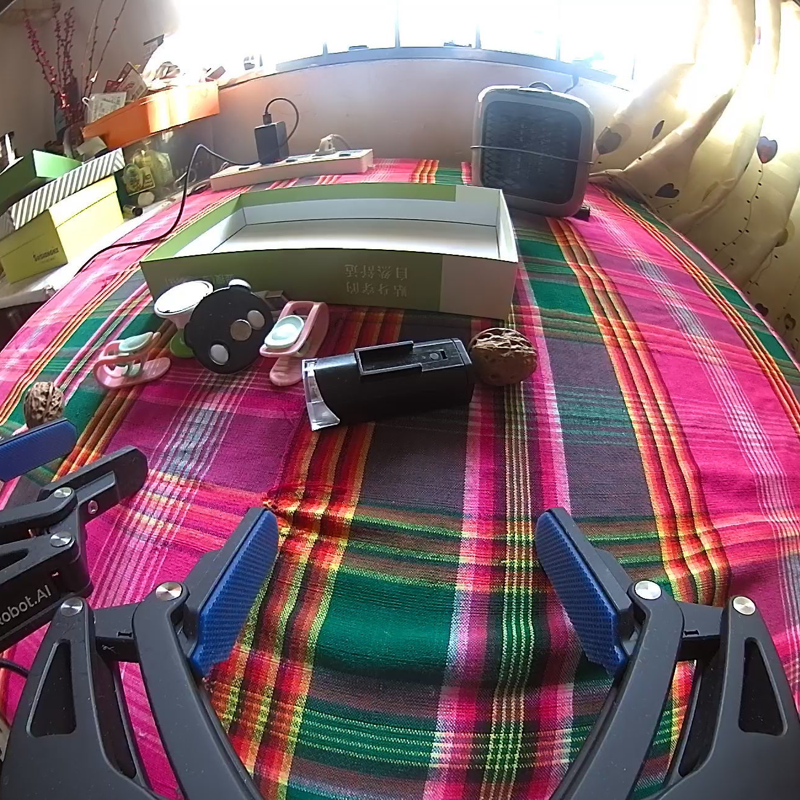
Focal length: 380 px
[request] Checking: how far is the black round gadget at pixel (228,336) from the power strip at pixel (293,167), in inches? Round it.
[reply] approximately 17 in
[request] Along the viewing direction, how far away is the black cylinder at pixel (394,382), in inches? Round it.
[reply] approximately 6 in
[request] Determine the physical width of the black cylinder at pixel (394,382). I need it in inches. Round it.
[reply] approximately 1 in
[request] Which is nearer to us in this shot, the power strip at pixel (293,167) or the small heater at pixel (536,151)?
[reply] the small heater
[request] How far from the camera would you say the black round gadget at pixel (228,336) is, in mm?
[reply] approximately 165 mm
